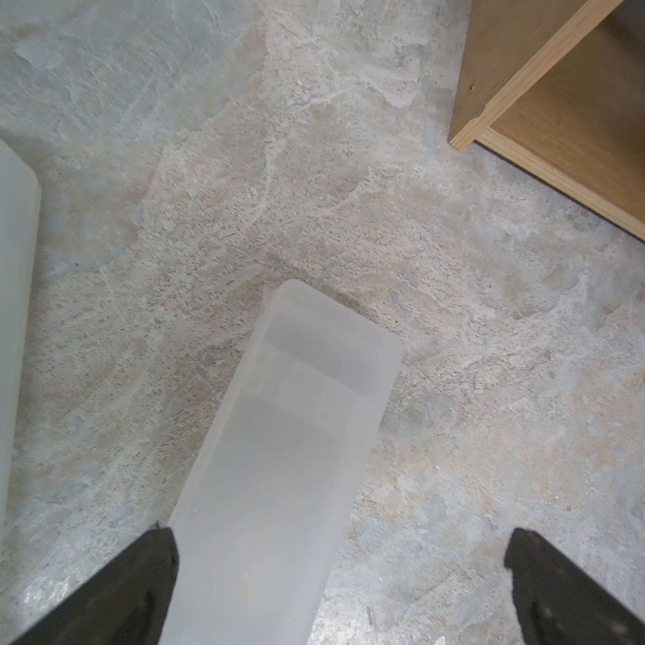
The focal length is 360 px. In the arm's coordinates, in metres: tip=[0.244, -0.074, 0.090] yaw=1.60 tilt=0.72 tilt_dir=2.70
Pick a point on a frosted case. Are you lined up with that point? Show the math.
Frosted case: at (288, 447)
Where the gripper would land, going straight down: (293, 484)
Gap right in the image: about -0.003 m
Gap up in the image: about 0.014 m
Image right, in the arm's axes = (cos(yaw), sin(yaw)) = (cos(1.60), sin(1.60)) = (-0.029, 1.000)
Image up, in the arm's axes = (-sin(yaw), cos(yaw)) = (-1.000, -0.029)
Move = gap right * image right + gap up * image up = -0.003 * (-0.029, 1.000) + 0.014 * (-1.000, -0.029) = (-0.014, -0.003) m
New position = tip + move = (0.244, -0.074) + (-0.014, -0.003) = (0.230, -0.077) m
Length of the move = sqrt((-0.014)^2 + (-0.003)^2) = 0.014 m
Lined up (within 0.02 m)? 0.014 < 0.02, so yes
